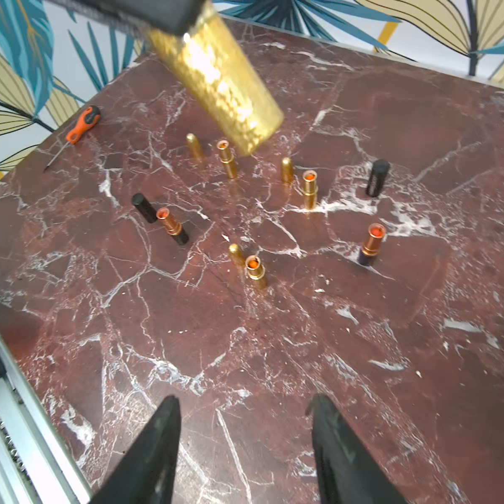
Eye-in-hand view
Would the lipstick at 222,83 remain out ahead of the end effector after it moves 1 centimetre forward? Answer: yes
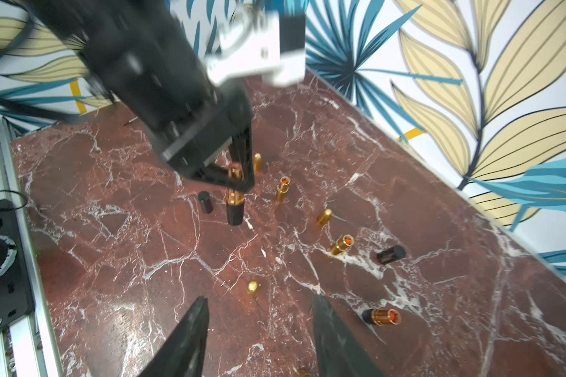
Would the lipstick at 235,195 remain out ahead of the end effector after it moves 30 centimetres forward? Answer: no
